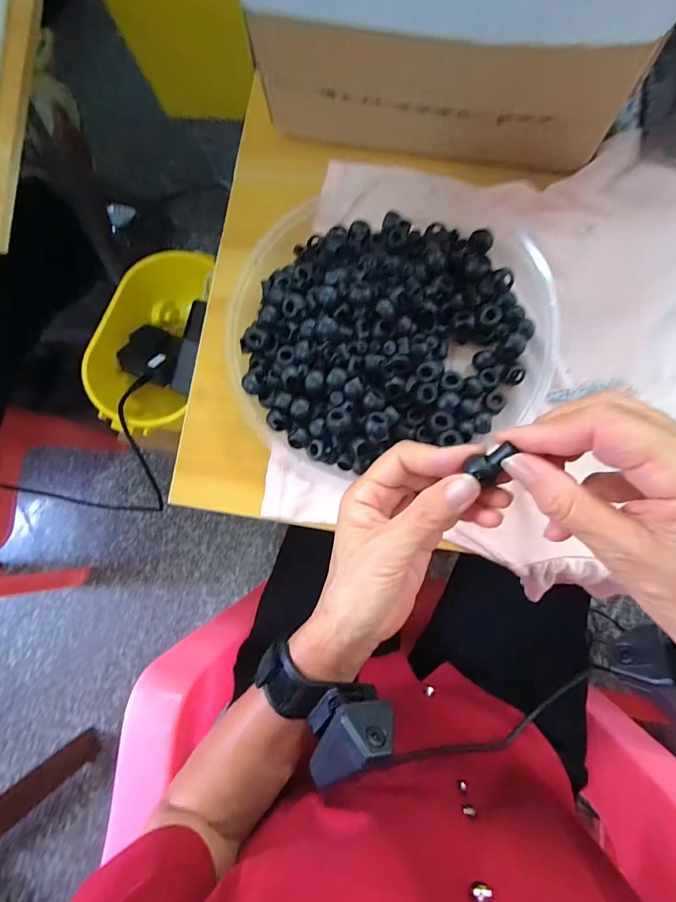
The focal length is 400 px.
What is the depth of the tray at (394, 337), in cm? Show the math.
Edges: (230, 343), (557, 343)
True size ≈ 24.9 cm
Size in pixels = 557 - 230 = 327 px
Distance from the camera = focal length · true size / size in pixels = 400 · 24.9 / 327 = 30.5 cm
